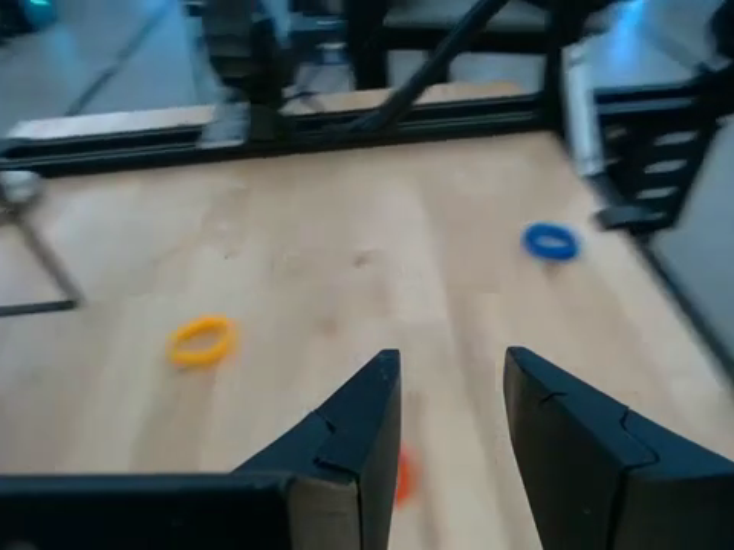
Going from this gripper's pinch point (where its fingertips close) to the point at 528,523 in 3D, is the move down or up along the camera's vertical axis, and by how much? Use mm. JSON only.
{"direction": "down", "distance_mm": 127}

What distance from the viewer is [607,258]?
444mm

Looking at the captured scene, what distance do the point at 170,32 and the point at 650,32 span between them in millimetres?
3566

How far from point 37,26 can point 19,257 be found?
482.0 cm

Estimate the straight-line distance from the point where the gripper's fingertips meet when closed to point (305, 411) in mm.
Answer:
267

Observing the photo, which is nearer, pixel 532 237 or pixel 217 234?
pixel 532 237

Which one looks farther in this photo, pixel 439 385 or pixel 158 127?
pixel 158 127

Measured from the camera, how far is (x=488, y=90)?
712mm

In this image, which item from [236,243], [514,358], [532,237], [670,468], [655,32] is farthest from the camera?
[655,32]

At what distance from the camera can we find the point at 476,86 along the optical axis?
0.729m

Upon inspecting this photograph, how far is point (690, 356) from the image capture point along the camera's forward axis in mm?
357

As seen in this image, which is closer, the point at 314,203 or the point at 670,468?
the point at 670,468

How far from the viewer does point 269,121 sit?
0.624 m

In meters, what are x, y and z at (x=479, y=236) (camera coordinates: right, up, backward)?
(0.112, 0.039, -0.486)

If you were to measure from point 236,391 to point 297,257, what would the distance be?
0.508 feet

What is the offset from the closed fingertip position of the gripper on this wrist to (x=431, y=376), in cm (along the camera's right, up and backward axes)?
(3.1, -5.6, -25.9)

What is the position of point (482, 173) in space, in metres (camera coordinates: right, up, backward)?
(0.136, 0.119, -0.573)

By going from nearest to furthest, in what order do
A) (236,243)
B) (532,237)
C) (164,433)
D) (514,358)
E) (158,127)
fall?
(514,358) < (164,433) < (532,237) < (236,243) < (158,127)

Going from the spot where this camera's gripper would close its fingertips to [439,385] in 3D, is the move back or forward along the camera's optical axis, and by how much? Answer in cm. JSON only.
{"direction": "forward", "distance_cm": 25.3}

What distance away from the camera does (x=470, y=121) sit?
25.17 inches

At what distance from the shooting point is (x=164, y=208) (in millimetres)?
571

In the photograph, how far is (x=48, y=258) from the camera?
0.435m

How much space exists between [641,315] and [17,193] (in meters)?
0.667

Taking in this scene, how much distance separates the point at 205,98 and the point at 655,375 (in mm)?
3050

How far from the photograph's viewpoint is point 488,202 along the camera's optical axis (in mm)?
527

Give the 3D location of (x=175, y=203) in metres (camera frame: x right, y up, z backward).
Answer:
(-0.217, 0.081, -0.577)

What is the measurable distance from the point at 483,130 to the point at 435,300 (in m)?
0.311
